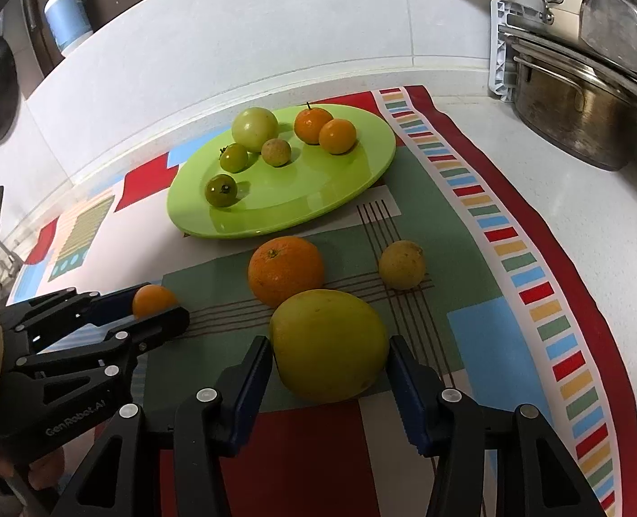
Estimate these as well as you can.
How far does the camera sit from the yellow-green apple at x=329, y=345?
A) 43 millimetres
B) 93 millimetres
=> B
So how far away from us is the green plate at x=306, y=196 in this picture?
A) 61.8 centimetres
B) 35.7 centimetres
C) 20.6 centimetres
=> C
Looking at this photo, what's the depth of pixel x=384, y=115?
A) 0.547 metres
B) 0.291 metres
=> B
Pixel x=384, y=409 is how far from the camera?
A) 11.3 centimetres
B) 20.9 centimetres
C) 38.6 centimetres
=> A
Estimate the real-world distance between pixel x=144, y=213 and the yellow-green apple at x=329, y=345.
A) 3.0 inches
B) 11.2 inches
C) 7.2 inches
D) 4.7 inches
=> B
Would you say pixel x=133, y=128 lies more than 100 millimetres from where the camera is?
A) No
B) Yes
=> B
